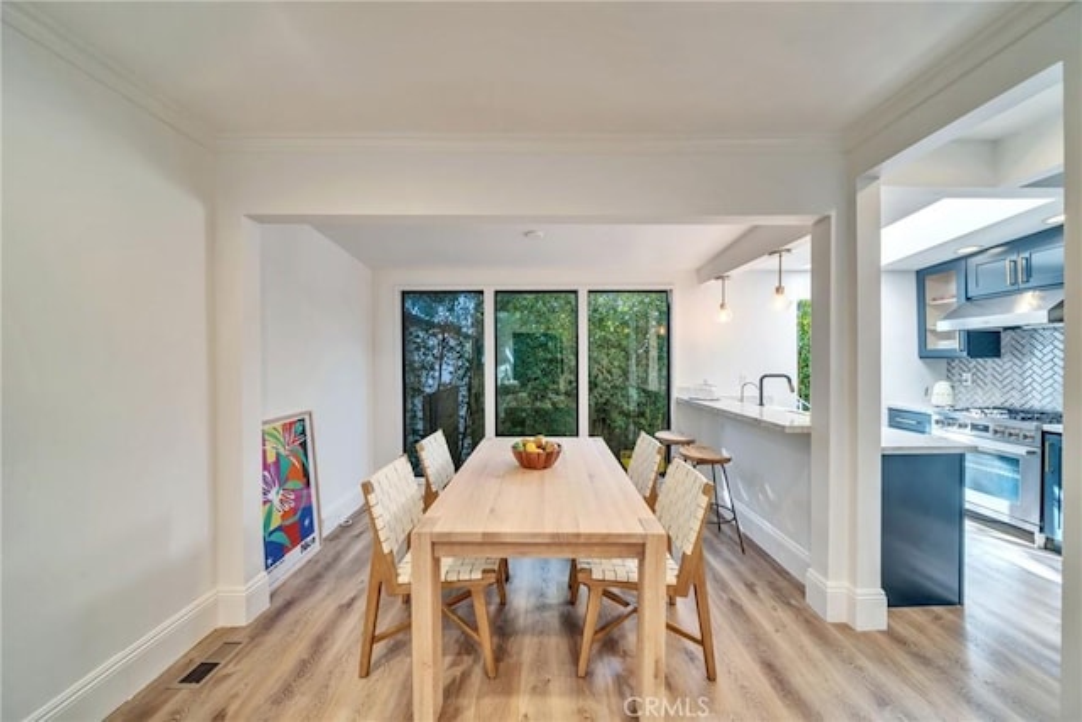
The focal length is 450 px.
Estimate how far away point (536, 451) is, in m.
2.418
